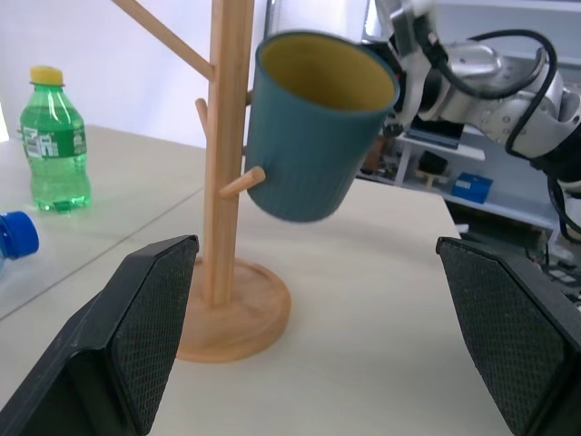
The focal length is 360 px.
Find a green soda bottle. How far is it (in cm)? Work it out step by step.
Position in the image: (54, 142)
Edges: (39, 65), (68, 210)
Size in the image = sqrt((68 - 39)**2 + (210 - 65)**2) = 148 px
Physical size ~ 16.7 cm
Distance = focal length * physical size / size in the image = 360 * 16.7 / 148 = 40.6 cm
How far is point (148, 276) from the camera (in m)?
0.07
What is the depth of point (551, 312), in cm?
6.2
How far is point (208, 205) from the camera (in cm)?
25.9
